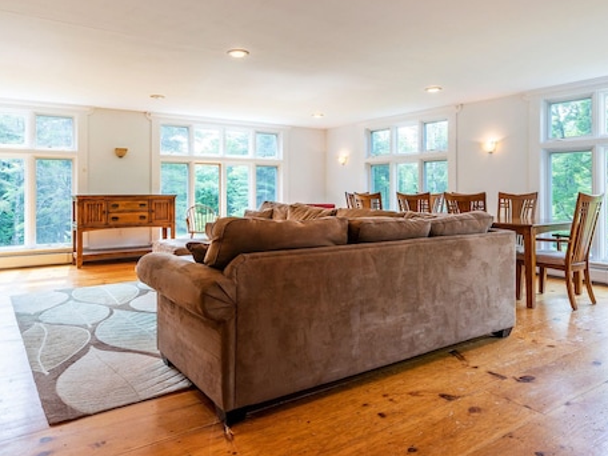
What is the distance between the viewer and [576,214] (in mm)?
3844

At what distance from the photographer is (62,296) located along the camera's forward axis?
419 cm

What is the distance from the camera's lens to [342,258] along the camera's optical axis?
227cm

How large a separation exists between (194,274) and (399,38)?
2.78 metres

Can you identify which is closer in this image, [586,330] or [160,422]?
[160,422]

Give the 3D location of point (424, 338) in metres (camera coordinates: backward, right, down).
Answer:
(-2.70, 0.72, 0.66)

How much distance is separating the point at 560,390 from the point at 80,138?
643cm

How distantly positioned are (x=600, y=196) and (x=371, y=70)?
242 centimetres

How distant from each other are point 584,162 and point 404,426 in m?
4.74

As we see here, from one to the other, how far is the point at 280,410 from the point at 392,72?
12.5 feet

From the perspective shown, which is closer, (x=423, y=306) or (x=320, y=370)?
(x=320, y=370)

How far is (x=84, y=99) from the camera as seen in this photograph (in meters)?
5.79

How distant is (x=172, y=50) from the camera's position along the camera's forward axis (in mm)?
3858

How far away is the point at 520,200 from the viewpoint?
5.18 m

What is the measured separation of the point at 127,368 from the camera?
2.52 m

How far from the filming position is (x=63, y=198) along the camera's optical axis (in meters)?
6.26

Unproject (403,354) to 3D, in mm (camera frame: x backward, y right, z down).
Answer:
(-2593, 572, 734)

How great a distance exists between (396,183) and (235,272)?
241 inches

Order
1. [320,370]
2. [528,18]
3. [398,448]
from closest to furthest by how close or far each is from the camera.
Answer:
[398,448], [320,370], [528,18]

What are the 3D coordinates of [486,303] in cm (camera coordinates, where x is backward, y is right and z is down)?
(-305, 122, 51)

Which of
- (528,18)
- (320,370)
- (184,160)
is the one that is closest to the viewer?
(320,370)

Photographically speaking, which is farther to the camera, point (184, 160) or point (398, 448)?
point (184, 160)

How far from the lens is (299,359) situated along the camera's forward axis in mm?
2111
